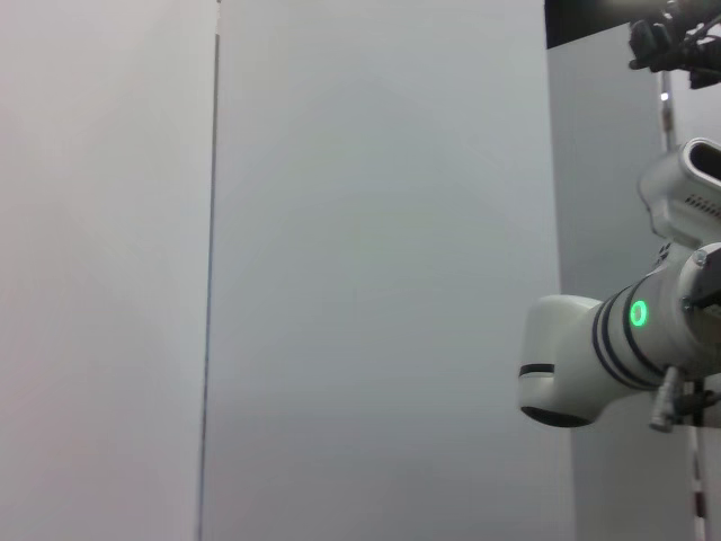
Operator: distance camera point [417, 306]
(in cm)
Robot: 72.6
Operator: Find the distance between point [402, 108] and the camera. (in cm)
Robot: 76.0
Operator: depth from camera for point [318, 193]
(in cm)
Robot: 75.1
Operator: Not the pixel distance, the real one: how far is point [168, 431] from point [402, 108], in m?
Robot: 0.418
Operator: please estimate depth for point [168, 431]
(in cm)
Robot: 66.6
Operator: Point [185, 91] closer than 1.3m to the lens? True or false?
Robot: True
